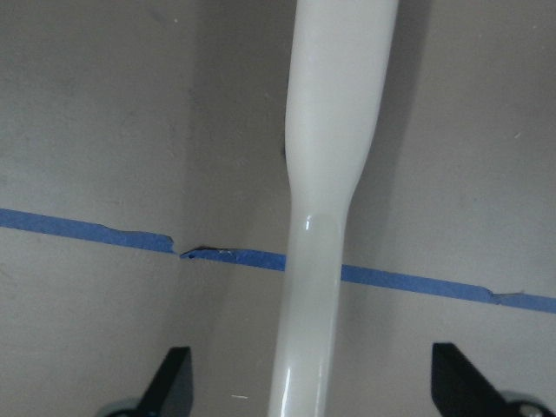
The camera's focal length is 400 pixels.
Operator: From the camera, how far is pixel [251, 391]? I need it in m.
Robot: 0.246
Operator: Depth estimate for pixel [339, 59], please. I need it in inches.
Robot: 6.1
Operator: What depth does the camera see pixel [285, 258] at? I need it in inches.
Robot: 8.9
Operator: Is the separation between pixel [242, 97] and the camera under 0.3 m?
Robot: Yes.
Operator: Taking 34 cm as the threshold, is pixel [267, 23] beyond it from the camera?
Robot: No.
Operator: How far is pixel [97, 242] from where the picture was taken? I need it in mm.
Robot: 216
